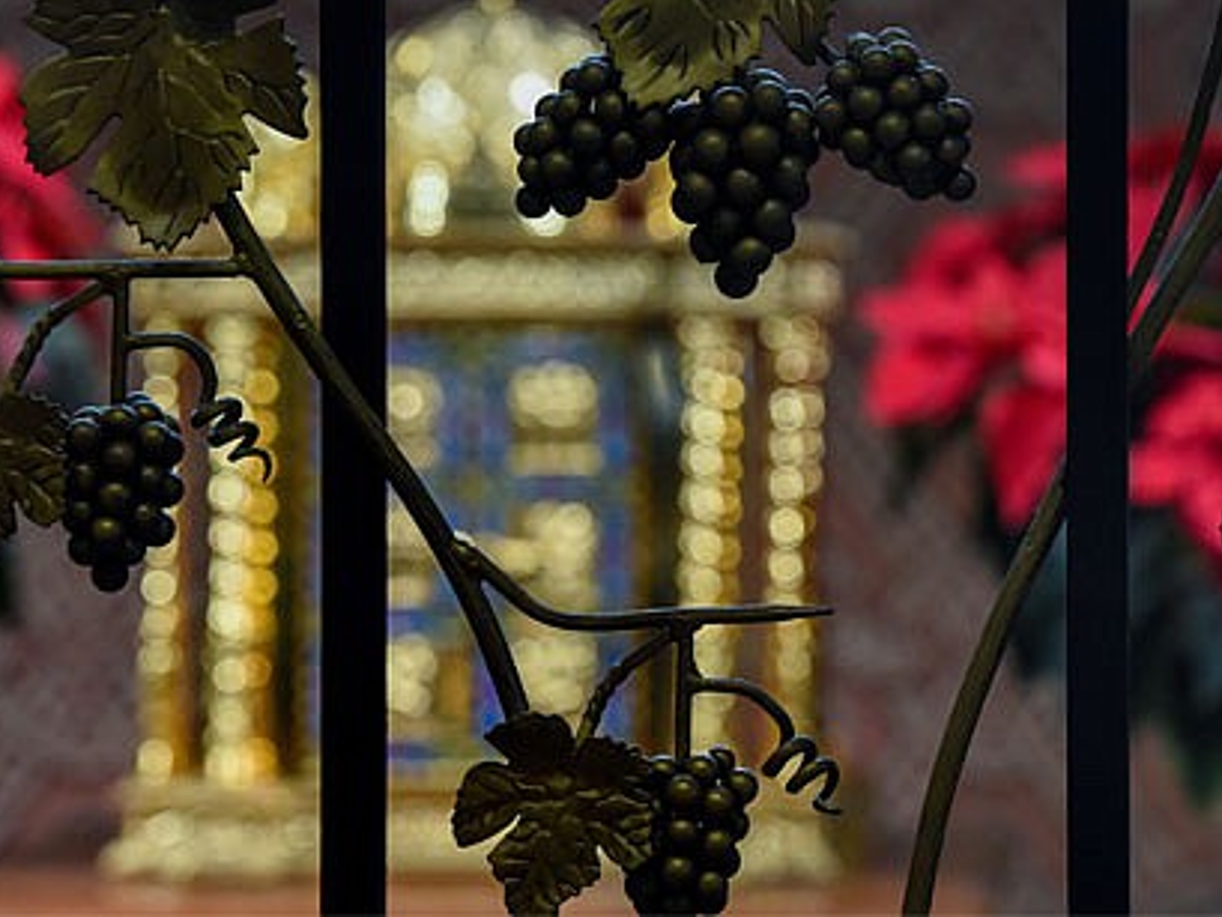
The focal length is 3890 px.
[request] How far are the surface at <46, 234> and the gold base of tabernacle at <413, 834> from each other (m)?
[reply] 0.49
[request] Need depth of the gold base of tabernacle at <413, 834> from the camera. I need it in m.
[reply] 2.66
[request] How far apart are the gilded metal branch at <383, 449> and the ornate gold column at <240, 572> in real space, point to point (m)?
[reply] 1.24
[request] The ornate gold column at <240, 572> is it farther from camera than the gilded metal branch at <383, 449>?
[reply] yes
